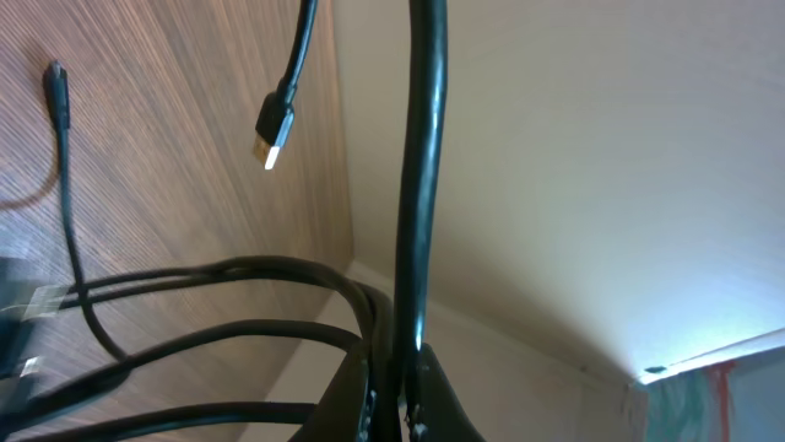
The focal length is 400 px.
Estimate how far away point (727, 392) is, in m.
2.371
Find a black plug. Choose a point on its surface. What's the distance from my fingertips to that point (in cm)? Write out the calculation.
Where the fingertips would meet: pixel (389, 362), depth ≈ 9.5 cm
Black plug: pixel (55, 75), depth ≈ 25.0 cm
Ahead = object depth − fingertip depth = 25.0 − 9.5 = 15.5 cm
Right of the fingertips ≈ -21.3 cm
Down from the fingertips ≈ -12.7 cm
Straight-line distance = √(ahead² + right² + down²) = √(15.5² + (-21.3)² + (-12.7)²) = 29.2 cm
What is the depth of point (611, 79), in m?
0.411
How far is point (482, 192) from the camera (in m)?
0.640
